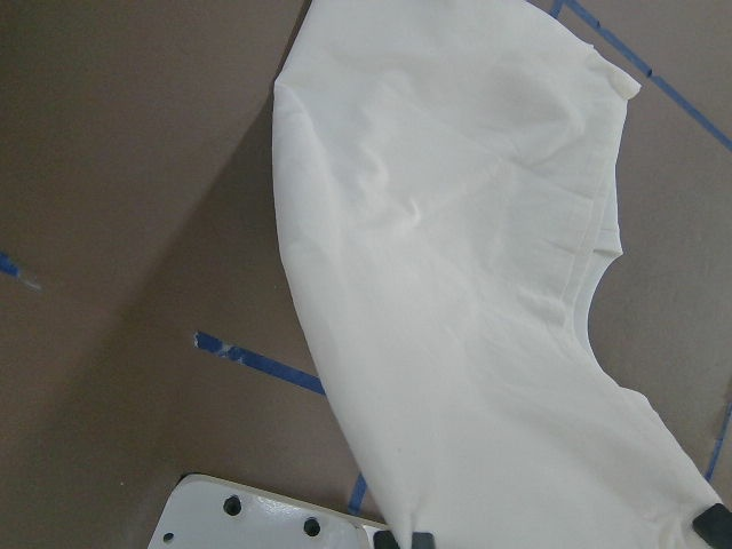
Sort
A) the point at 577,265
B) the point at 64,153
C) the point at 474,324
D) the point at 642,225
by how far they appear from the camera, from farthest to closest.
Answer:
1. the point at 642,225
2. the point at 577,265
3. the point at 474,324
4. the point at 64,153

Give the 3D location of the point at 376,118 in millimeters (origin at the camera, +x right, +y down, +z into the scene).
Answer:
(8, -117, 390)

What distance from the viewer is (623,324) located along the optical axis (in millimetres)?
517

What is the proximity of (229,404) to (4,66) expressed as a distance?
0.246 meters

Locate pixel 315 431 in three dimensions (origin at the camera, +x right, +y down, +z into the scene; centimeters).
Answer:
(-3.8, 11.3, 38.9)

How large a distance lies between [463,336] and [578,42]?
0.943 feet

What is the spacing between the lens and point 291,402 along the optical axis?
1.252 feet

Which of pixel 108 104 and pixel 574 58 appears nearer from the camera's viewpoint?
pixel 108 104

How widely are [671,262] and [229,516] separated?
0.480m

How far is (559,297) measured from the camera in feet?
1.475

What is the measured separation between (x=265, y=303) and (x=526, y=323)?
20.8 centimetres

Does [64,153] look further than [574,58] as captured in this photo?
No

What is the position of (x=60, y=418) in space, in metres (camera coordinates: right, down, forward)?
(-0.186, 0.085, 0.321)

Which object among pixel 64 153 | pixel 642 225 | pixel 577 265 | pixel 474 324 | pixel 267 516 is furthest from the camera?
pixel 642 225

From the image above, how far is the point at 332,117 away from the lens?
379 millimetres

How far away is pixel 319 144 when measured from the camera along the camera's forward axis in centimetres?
37.4

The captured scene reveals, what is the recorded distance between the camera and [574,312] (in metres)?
0.457

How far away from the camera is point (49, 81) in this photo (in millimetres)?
316

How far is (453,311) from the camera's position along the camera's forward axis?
1.338ft

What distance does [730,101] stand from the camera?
22.75 inches

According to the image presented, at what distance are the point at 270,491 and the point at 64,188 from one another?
0.788 feet

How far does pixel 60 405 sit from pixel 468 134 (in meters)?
0.347

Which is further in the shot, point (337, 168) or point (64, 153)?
point (337, 168)
